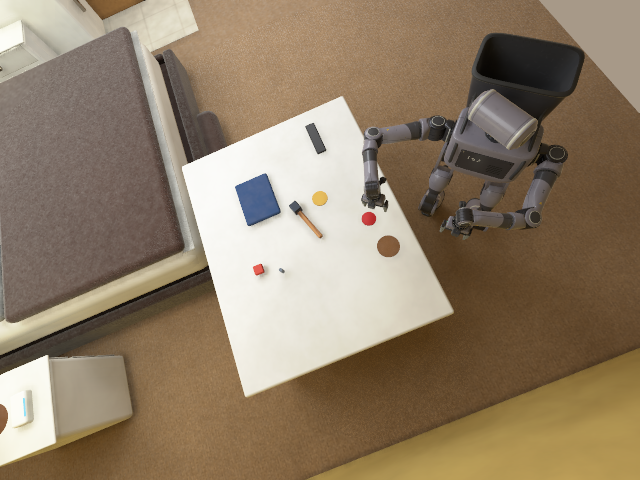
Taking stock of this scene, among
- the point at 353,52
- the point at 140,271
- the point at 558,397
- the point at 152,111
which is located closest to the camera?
the point at 558,397

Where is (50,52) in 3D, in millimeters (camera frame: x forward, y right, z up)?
(3255, -2615, 1819)

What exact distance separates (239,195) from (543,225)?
2.10 metres

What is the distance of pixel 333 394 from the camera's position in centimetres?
228.4

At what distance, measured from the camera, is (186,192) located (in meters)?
2.36

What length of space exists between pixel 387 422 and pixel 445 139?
1.77m

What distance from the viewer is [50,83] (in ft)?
8.58

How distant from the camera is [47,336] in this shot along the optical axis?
251.4cm

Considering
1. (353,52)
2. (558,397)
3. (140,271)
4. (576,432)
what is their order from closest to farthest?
(576,432) < (558,397) < (140,271) < (353,52)

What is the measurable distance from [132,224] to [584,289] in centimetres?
296.6

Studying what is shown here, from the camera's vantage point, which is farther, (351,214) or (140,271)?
(140,271)

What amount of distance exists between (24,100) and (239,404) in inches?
111.91

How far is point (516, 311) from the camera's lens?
224.8cm

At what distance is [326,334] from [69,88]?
8.813 ft

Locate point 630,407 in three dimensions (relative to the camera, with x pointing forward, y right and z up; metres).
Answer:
(1.391, 1.287, -0.695)

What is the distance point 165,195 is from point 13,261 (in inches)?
43.04

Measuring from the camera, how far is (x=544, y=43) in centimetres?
134.8

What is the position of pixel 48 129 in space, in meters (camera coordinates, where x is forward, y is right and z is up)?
(2.476, -2.003, 0.815)

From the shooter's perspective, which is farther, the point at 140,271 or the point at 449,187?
the point at 449,187

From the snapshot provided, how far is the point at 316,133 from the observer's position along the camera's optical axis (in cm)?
204.0

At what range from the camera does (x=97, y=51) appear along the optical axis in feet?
8.64

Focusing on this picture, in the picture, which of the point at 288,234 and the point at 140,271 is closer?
the point at 288,234

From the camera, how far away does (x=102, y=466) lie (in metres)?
2.39
